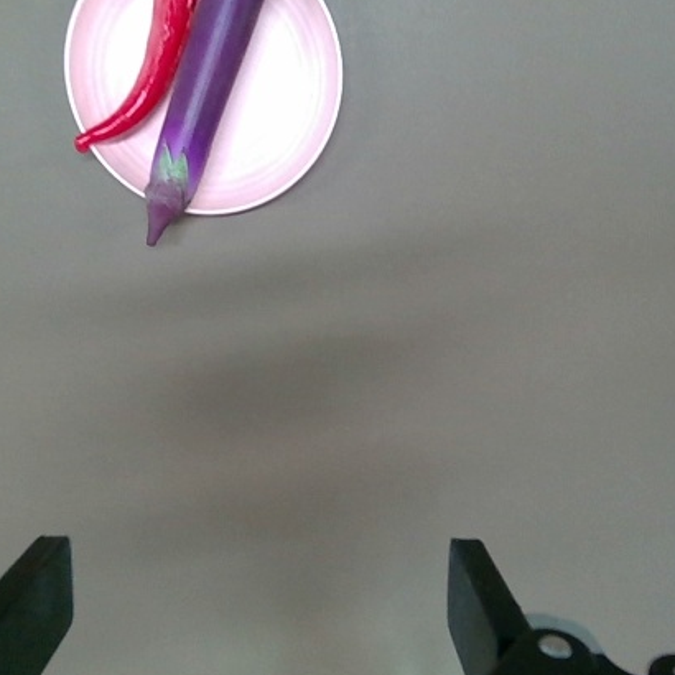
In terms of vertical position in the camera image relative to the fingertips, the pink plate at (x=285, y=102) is further up.
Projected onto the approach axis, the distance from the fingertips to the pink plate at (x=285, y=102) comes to 331 mm.
